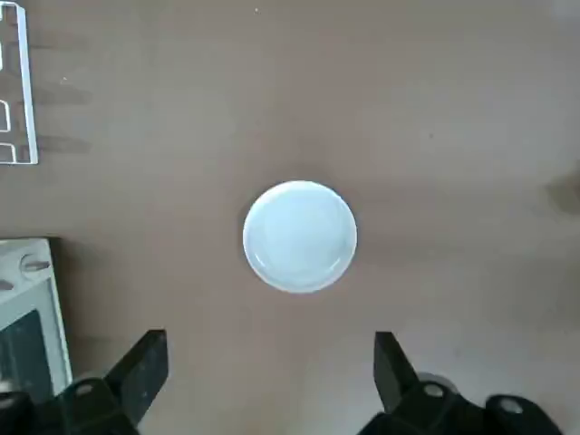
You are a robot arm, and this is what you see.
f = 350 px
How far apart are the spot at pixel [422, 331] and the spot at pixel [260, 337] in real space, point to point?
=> 0.293 meters
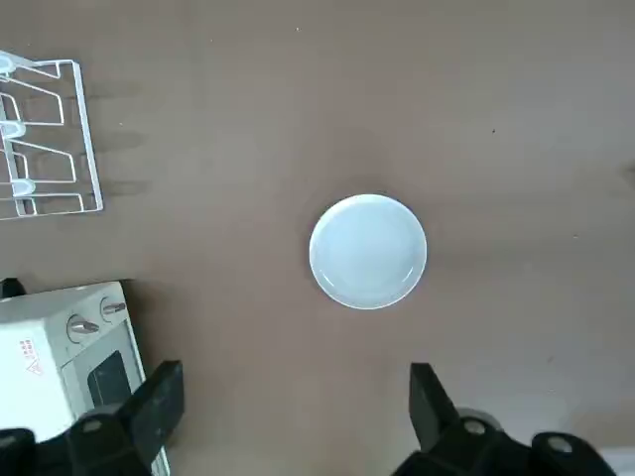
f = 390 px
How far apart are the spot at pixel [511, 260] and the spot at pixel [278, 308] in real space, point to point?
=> 0.390 meters
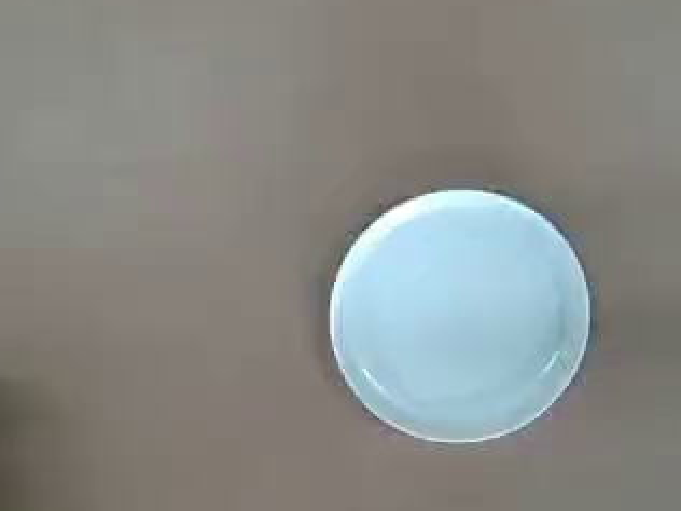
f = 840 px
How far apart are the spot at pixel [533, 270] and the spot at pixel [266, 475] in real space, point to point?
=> 0.254 meters
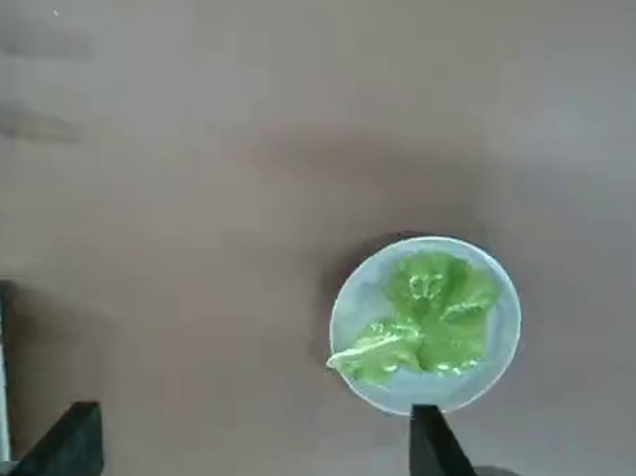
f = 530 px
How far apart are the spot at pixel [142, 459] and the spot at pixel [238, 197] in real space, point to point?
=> 0.297 meters
